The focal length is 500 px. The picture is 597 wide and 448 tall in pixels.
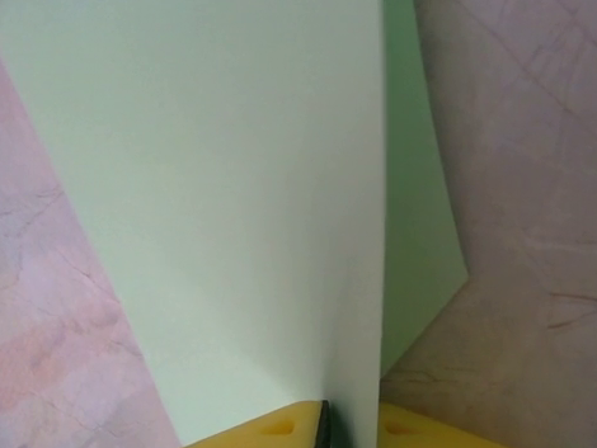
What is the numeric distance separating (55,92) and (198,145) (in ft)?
0.158

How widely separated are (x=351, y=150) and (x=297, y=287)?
1.19 inches

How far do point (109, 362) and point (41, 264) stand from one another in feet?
0.128

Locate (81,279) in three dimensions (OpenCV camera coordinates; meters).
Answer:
(-0.064, 0.017, 0.152)

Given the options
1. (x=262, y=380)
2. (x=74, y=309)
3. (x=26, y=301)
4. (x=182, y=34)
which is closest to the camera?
(x=182, y=34)

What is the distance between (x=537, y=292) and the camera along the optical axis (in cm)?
6.3

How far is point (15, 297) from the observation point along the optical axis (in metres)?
0.197

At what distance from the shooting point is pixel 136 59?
3.81 inches

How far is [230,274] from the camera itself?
4.09 inches

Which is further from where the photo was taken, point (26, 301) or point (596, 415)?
point (26, 301)

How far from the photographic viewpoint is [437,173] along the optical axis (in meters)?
0.065

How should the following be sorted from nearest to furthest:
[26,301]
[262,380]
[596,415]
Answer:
1. [596,415]
2. [262,380]
3. [26,301]

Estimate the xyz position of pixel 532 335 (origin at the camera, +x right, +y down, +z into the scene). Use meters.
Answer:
(0.032, 0.015, 0.066)

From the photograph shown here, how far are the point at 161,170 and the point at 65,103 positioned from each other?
34 mm

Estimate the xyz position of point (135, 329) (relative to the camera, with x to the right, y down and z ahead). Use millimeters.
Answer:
(-46, 30, 142)

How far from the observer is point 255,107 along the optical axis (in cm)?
8.2

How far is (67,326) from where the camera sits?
6.86 inches

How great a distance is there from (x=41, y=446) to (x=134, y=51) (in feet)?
0.823

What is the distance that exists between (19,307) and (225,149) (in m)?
0.151

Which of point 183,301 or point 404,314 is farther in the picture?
point 183,301

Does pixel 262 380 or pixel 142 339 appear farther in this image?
pixel 142 339

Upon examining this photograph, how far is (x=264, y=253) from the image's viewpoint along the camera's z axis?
9.4cm

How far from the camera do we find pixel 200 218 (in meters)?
0.103
